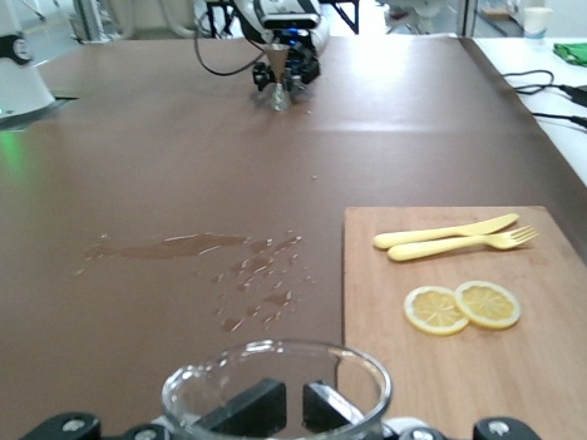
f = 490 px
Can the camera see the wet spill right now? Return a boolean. true
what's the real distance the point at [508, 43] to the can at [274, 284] I can't find the can in this picture.
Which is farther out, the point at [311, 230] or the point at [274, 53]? the point at [274, 53]
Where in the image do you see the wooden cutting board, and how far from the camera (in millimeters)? [555, 390], 341 millimeters
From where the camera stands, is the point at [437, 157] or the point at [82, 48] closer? the point at [437, 157]
